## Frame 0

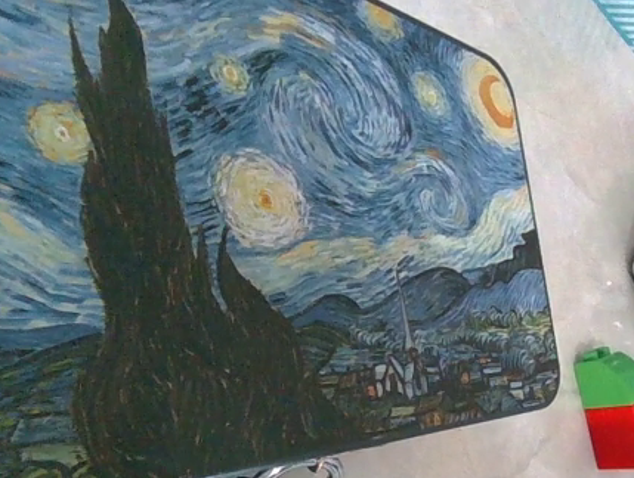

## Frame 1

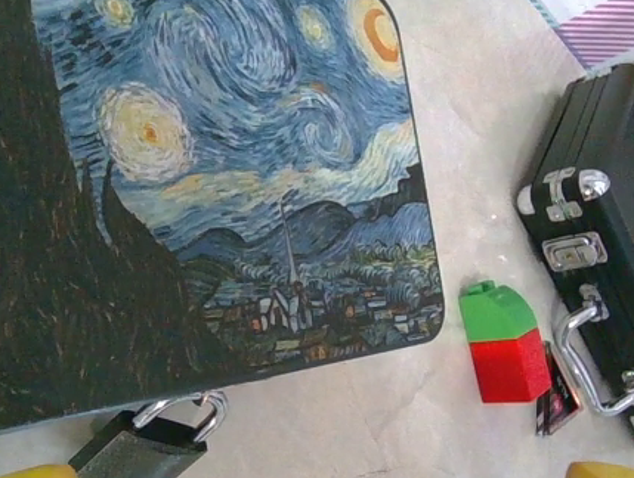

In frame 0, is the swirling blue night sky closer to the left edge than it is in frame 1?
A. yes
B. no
B.
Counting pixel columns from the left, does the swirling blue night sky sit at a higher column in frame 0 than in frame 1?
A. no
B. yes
B.
